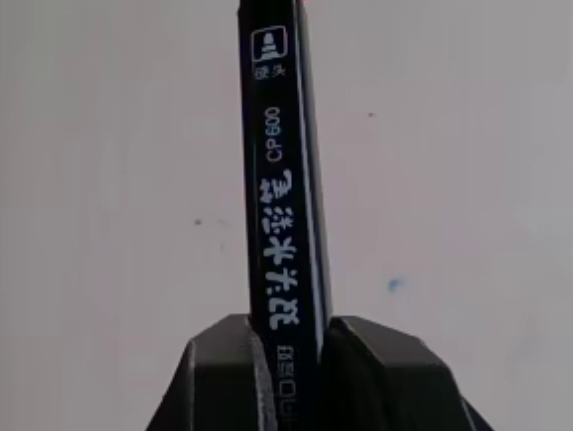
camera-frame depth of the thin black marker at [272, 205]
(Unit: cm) 10.3 centimeters.
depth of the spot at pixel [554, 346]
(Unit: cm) 19.8 centimeters.
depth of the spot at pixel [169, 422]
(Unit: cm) 7.2 centimeters.
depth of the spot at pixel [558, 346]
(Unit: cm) 19.8 centimeters.
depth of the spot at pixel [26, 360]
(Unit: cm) 19.1 centimeters.
